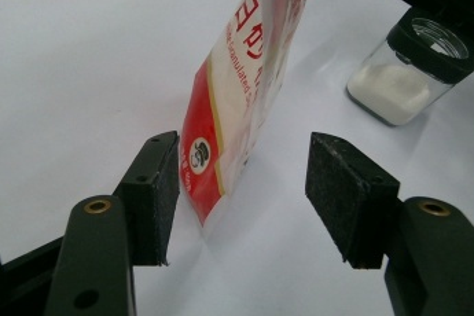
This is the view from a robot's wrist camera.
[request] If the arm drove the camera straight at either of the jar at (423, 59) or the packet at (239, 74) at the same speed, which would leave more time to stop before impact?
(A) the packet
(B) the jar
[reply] B
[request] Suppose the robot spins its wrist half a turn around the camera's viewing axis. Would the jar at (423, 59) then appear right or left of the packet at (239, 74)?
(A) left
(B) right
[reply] A
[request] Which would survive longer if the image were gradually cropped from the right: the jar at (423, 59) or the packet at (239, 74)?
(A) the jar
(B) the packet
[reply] B
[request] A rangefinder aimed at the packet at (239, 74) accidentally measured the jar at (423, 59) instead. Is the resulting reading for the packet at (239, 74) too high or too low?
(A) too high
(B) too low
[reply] A
